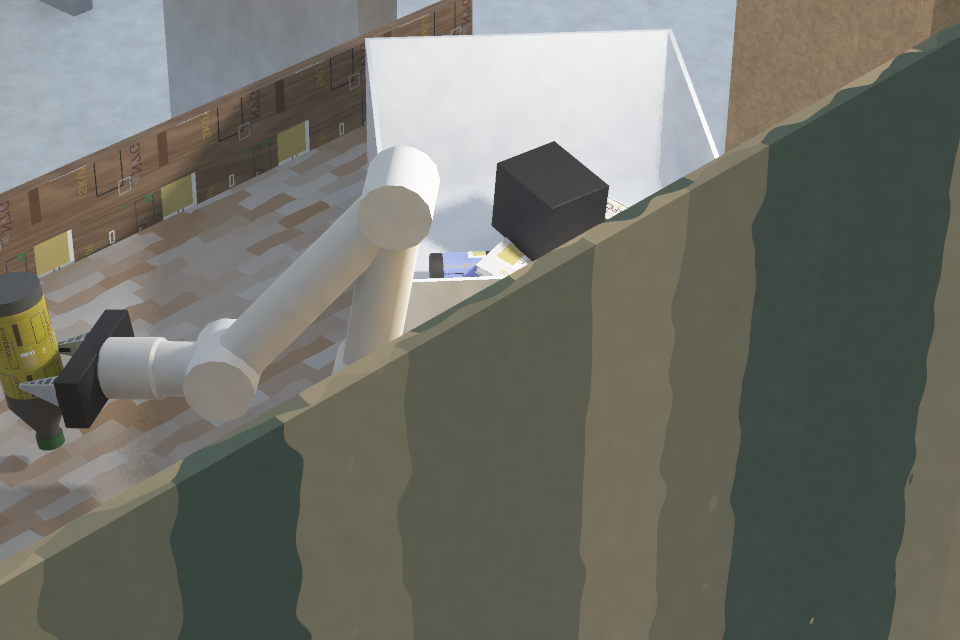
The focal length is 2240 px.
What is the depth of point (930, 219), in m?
2.318
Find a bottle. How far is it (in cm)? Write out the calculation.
Position in the image: (28, 355)
Opposite edges: (30, 273), (32, 428)
Apparent span = sqrt((32 - 30)^2 + (428 - 273)^2) = 155 px
Actual span: about 17.4 cm
Depth = focal length * actual span / apparent span = 2240 * 17.4 / 155 = 251.5 cm
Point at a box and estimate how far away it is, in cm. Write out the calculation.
Position in the image: (546, 199)
Opposite edges: (491, 225), (590, 170)
Apparent span = sqrt((590 - 491)^2 + (225 - 170)^2) = 113 px
Actual span: about 14.6 cm
Depth = focal length * actual span / apparent span = 2240 * 14.6 / 113 = 289.4 cm
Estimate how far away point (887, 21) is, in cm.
414.6
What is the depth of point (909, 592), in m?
2.655
